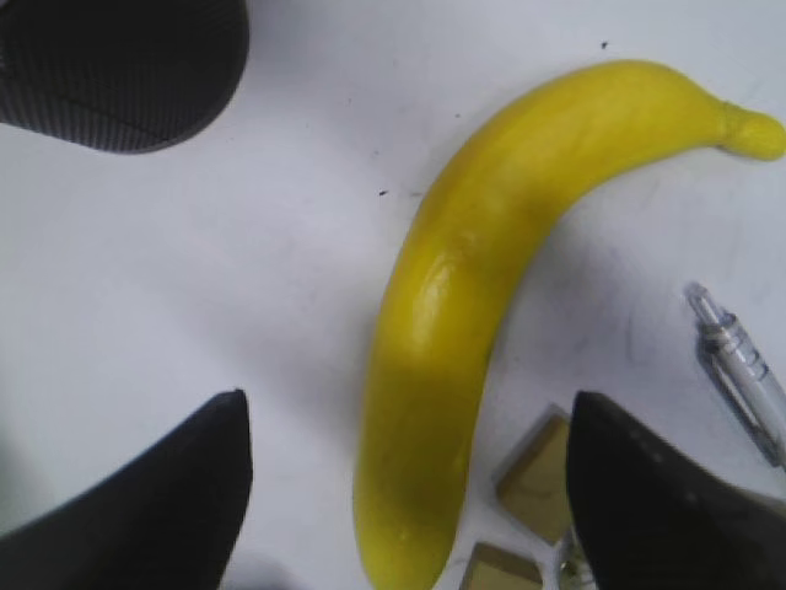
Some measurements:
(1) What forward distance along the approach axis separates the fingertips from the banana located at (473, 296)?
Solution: Around 0.06 meters.
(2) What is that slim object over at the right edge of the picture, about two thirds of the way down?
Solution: It looks like a pen with a clear or silvery body.
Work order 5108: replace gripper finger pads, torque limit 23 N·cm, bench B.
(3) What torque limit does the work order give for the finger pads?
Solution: 23 N·cm
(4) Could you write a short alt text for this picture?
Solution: A curved piece of fruit lies on a white surface with a pen and some small blocks nearby.
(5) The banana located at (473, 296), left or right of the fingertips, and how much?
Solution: 0.02 meters to the right.
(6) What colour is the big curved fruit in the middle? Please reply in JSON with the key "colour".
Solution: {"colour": "yellow"}
